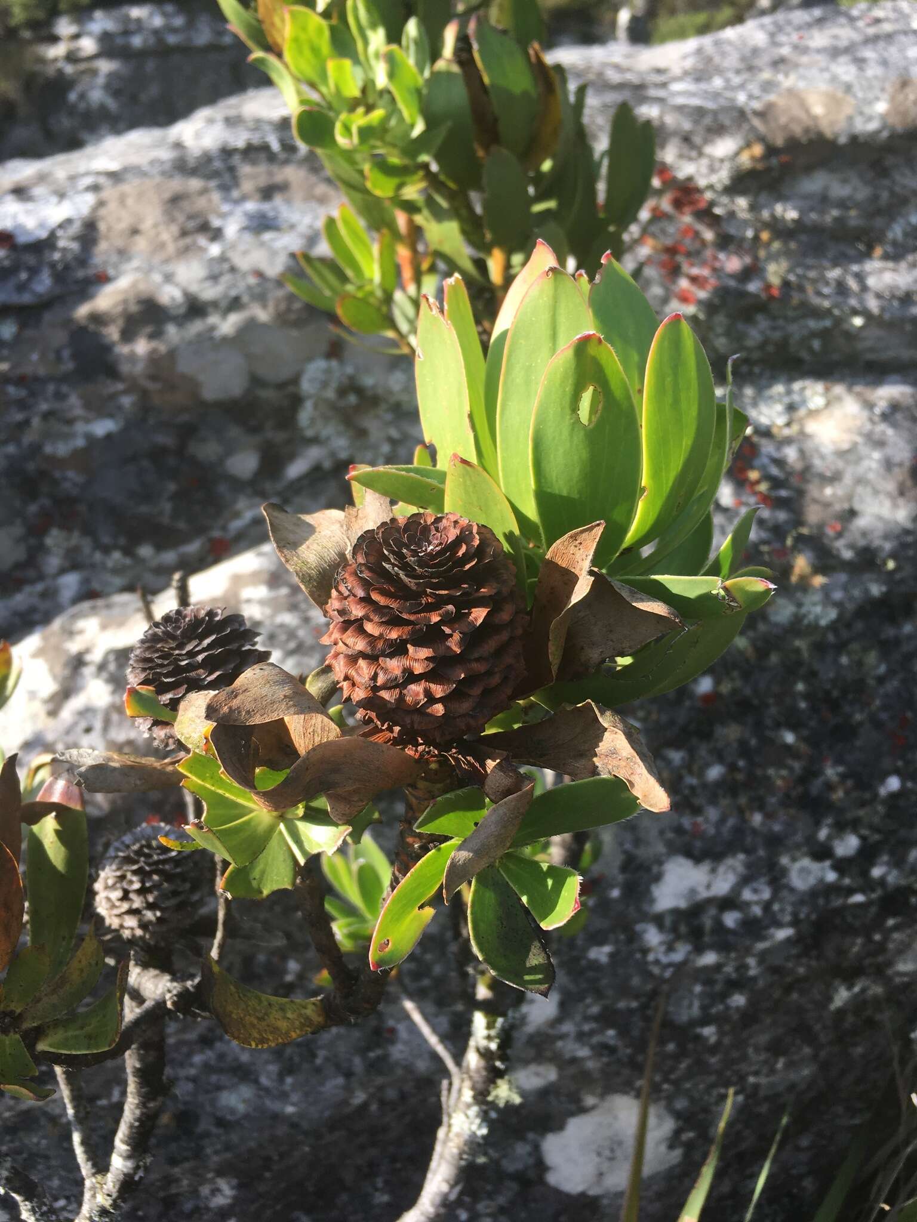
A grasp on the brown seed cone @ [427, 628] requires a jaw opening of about 0.04 metres.
